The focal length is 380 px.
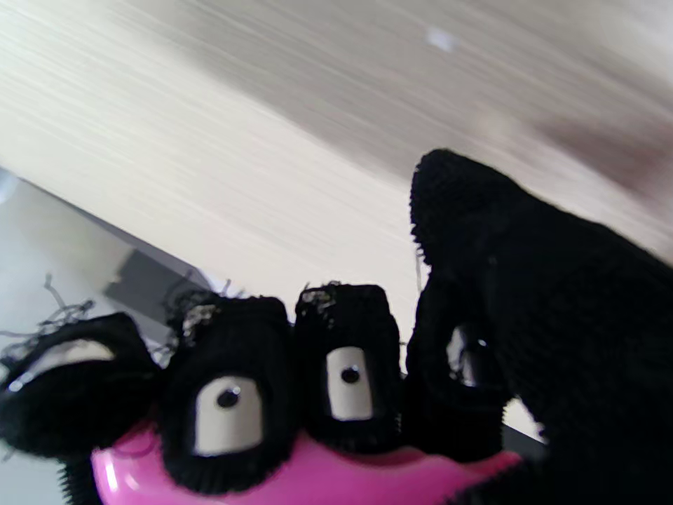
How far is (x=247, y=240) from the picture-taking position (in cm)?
24.1

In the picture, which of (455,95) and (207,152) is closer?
(455,95)

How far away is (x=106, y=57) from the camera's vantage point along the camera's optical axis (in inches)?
5.35

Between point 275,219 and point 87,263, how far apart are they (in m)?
0.359

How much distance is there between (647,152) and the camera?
0.082 meters

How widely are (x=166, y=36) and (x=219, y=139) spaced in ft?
0.140

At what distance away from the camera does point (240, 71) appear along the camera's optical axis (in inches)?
4.46

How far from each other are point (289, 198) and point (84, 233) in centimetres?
38.5

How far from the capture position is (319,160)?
13.6 centimetres

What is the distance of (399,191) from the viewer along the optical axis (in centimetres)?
13.1

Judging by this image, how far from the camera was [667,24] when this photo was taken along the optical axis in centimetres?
6.1

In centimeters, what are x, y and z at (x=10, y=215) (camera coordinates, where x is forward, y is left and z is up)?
(40.4, 34.2, 3.9)

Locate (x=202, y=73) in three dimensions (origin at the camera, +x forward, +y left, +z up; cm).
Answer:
(12.2, 4.2, 5.6)

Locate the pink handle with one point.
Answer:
(327, 483)

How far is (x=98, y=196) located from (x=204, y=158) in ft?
0.593

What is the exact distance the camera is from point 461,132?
98mm

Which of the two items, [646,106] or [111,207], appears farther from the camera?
[111,207]

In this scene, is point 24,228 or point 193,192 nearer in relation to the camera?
point 193,192
